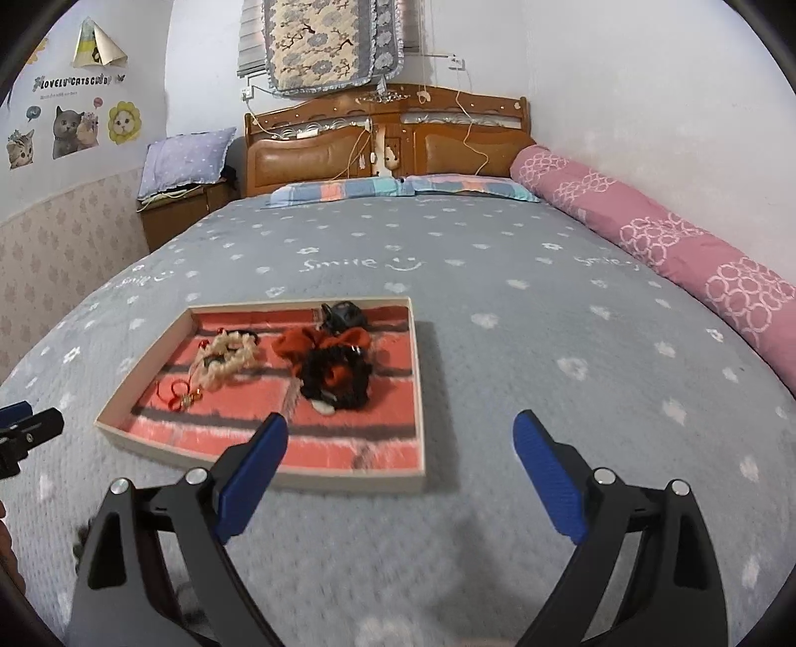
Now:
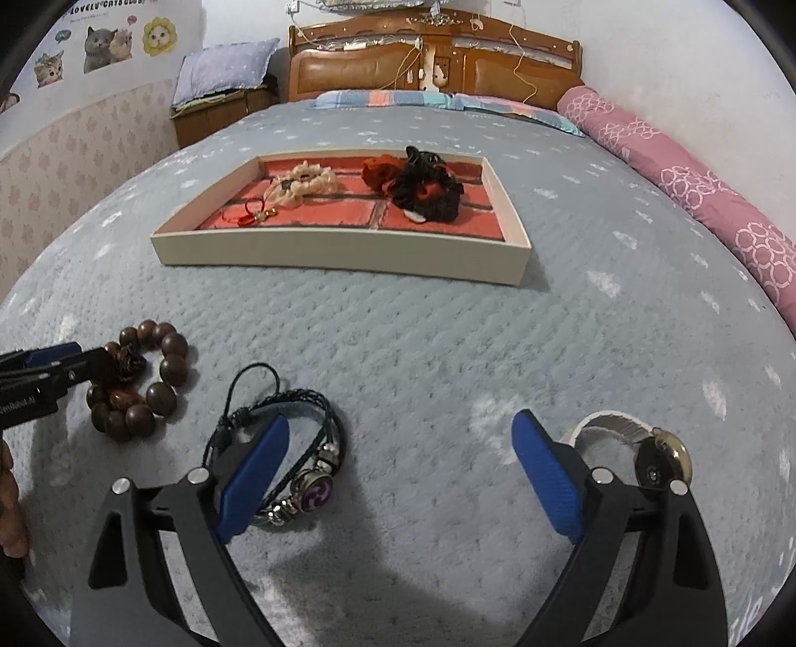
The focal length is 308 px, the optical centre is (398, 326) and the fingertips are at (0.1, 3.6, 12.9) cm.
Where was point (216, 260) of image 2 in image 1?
[151, 455]
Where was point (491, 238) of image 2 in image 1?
[400, 435]
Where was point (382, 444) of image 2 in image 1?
out of view
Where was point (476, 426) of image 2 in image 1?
[361, 644]
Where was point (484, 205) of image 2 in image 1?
[404, 369]
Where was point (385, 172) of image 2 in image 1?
[292, 355]
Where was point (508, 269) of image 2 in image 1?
[406, 485]
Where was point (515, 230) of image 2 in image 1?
[421, 430]
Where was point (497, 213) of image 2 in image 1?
[415, 385]
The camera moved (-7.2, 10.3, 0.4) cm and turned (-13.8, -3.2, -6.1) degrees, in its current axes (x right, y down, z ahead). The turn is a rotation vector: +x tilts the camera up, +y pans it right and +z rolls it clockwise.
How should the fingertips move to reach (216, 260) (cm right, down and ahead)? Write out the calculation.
Same point in image 1: (151, 455)
Lens distortion: too large to triangulate
Depth ≈ 22.5 cm
Right of the camera ≈ -15.6 cm
Down from the camera ≈ -5.7 cm
From the fingertips = (right, down, depth) - fingertips = (-15.6, -5.7, 22.5) - (0.1, 3.6, 12.9) = (-15.7, -9.3, 9.6) cm
If I closed now, would that point be between the fingertips? no
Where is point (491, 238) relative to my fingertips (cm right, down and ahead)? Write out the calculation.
Same point in image 1: (400, 435)
Lens distortion: small
Corrected for the turn = (400, 435) rotated by (13.8, 3.2, 6.1) degrees = (410, 357)
Shift in y = 357 - 238 = 119 px
Pixels from centre = 357 - 326 = 31 px
Depth = (focal length · move down - pixels from centre · move ahead) / shift = (308 · 10.3 - 31 · 0.4) / 119 = (3172.4 - 12.4) / 119 = 3160 / 119 = 26.6 cm
Right of the camera ≈ 8.6 cm
Down from the camera ≈ -8.1 cm
From the fingertips = (right, down, depth) - fingertips = (8.6, -8.1, 26.6) - (0.1, 3.6, 12.9) = (8.5, -11.7, 13.7) cm
If I closed now, would that point be between the fingertips? no
